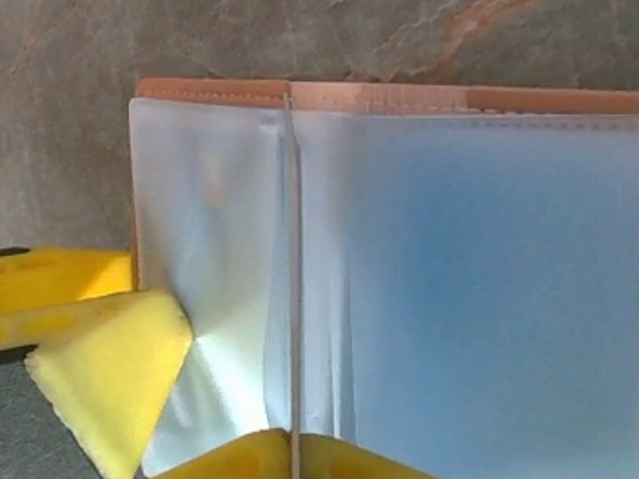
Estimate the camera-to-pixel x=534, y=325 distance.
About 0.096 meters

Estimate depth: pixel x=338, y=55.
About 0.127 meters

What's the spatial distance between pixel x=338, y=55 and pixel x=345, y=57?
About 0.002 meters

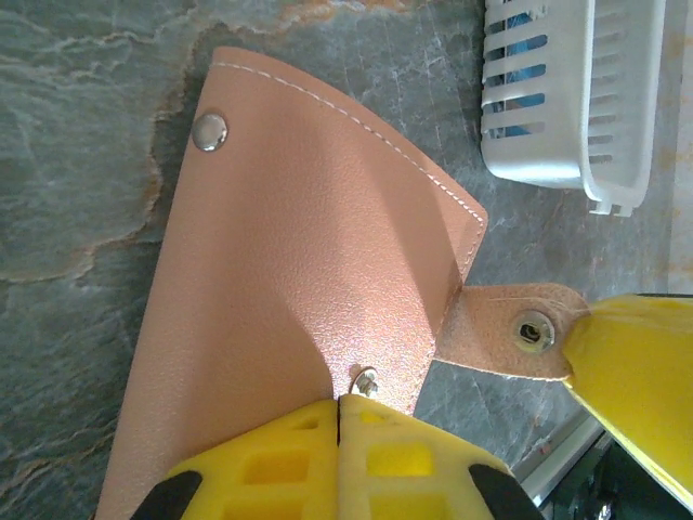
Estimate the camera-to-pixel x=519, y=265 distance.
About 0.203 meters

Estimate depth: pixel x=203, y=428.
About 0.072 meters

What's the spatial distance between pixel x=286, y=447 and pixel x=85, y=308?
About 0.043 meters

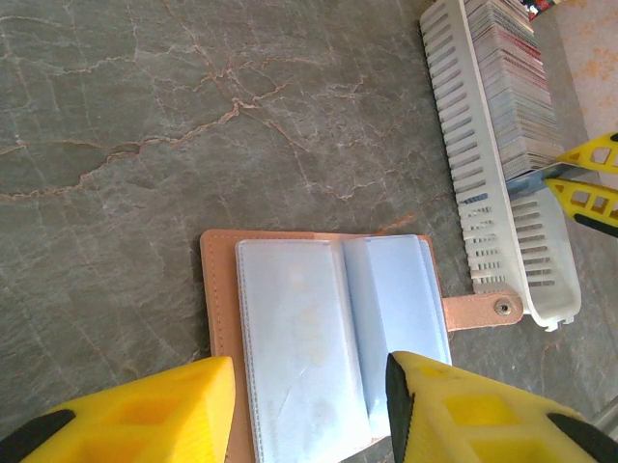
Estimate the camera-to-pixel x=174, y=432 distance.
About 0.060 meters

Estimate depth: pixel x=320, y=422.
About 0.157 meters

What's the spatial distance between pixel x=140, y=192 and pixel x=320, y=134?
About 0.106 meters

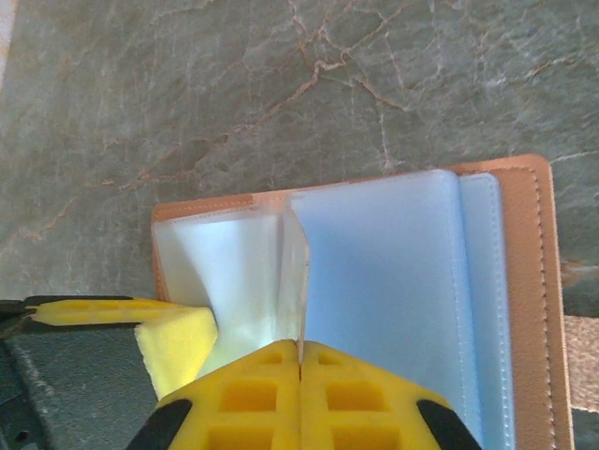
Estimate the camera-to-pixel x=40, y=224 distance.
About 0.296 meters

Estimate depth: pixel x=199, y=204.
About 0.179 meters

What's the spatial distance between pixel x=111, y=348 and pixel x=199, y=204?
About 0.080 meters

